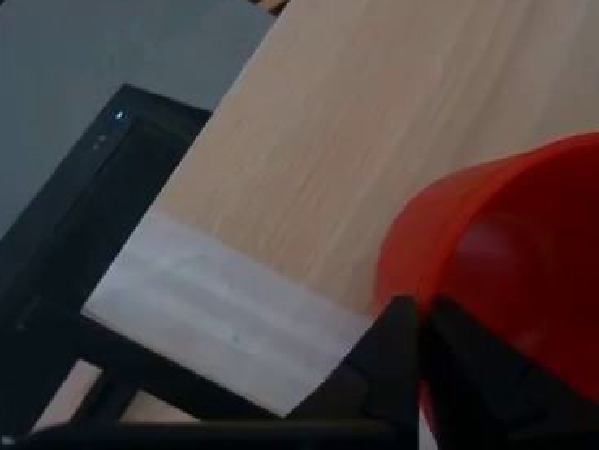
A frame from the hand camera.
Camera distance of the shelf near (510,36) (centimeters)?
It's roughly 22.2 cm from the lens.
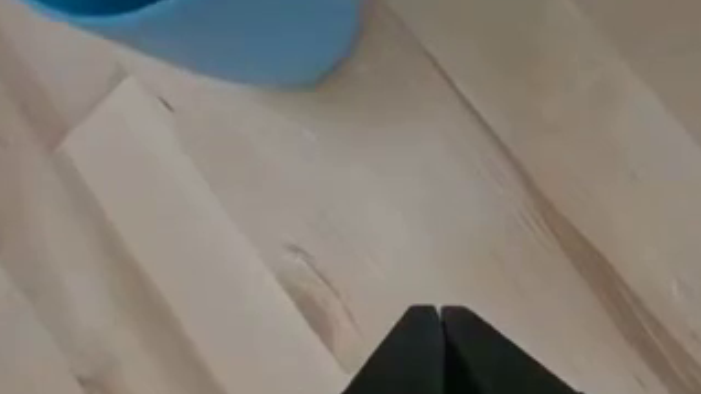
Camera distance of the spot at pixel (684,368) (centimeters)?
It's roughly 22.0 cm from the lens.
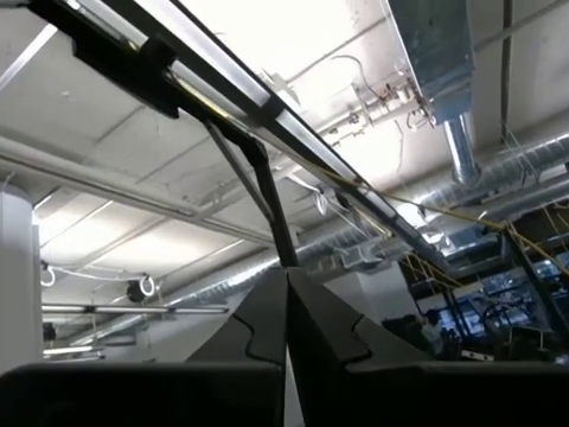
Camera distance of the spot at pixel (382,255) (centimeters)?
It's roughly 562.4 cm from the lens.
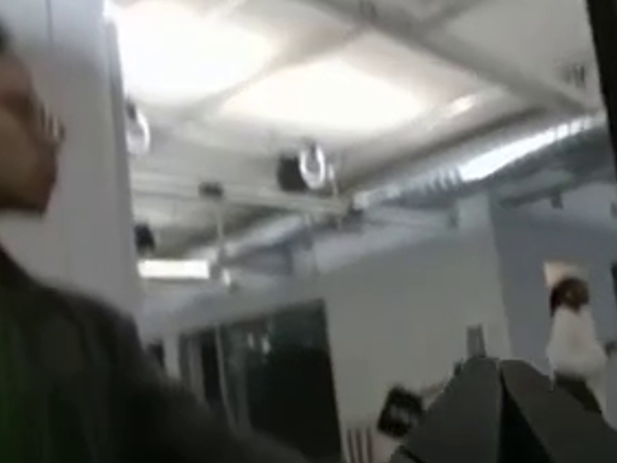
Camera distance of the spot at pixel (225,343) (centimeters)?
It's roughly 579.2 cm from the lens.
